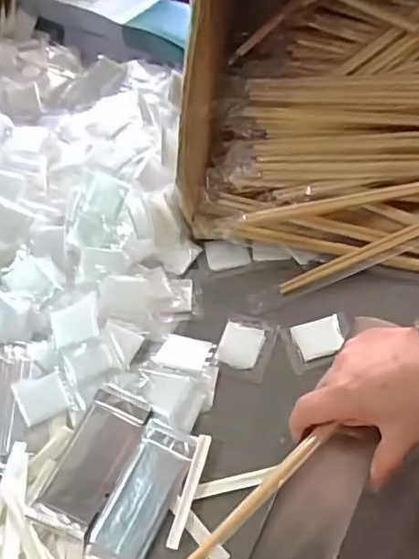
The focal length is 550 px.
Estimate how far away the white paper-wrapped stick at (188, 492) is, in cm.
45.0
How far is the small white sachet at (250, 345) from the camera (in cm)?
51.2
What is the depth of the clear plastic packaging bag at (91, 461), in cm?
45.9
